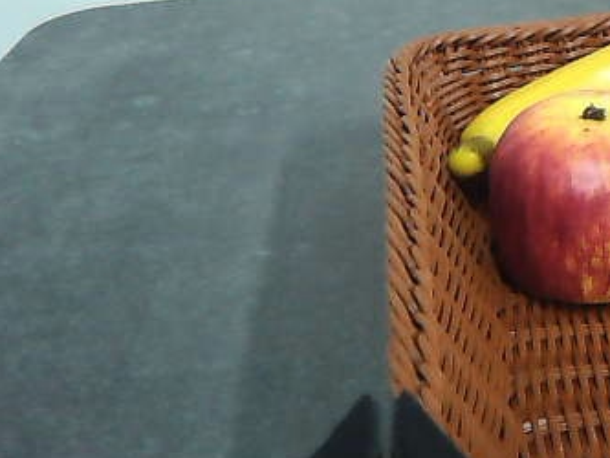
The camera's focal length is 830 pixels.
How far back from the lens is point <565, 389>? Estimated at 26.5 cm.
Point <132, 127> — depth? I'd say 50.9 cm.
Need the closer of point <501, 422> and point <490, 165> to the camera. Point <501, 422>.
Not the pixel distance, the real one: how far is point <356, 411> from point <501, 422>? About 14.3 cm, straight-line.
What distance separates point <242, 32> from the camera? Estimated at 63.7 cm.
Point <242, 350> is it farther from camera than point <356, 411>? (yes/no) yes
